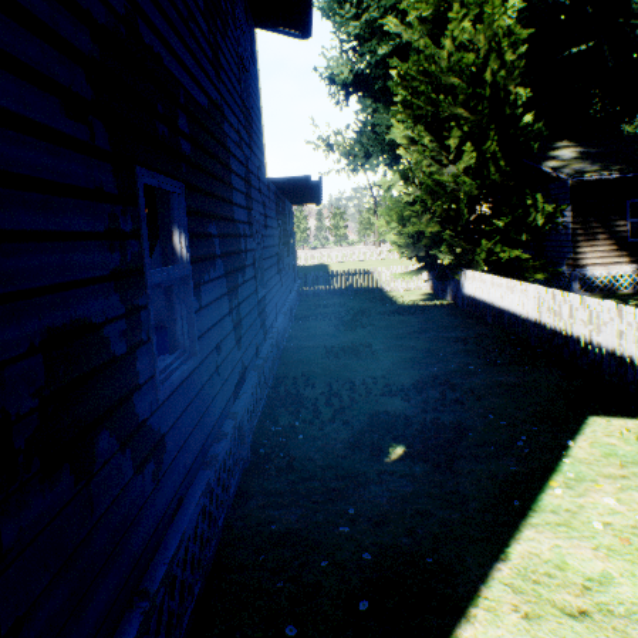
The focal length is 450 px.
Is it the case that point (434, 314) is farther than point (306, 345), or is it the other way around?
point (434, 314)

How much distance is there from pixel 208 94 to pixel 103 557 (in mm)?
4568

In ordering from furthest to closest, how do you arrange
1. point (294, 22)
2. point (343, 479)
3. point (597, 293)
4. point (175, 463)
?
point (597, 293) → point (294, 22) → point (343, 479) → point (175, 463)

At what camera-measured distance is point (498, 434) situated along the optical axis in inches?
271

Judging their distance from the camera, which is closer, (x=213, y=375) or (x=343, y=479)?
(x=213, y=375)

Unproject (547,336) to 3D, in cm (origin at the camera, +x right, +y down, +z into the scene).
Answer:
(518, 33, 1065)

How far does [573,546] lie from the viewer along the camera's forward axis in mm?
4568

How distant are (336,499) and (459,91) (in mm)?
14216

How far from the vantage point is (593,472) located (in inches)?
227

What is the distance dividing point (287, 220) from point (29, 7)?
14.9 meters

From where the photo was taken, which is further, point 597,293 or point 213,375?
point 597,293

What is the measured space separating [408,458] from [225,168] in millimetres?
4537

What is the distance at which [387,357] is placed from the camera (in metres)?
11.2

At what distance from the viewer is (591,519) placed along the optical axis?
16.2 feet

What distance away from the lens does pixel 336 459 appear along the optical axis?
643cm

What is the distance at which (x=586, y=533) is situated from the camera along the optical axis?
15.5 ft

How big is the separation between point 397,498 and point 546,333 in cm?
693

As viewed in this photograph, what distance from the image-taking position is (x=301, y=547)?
4.75m

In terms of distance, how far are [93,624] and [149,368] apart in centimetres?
133

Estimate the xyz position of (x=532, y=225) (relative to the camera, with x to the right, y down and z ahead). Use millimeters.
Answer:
(7007, -3147, 14989)

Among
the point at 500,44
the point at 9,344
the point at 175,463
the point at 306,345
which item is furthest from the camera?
the point at 500,44

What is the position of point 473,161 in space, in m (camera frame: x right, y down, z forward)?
(5.40, -5.56, 15.56)

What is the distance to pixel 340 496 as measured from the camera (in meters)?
5.57
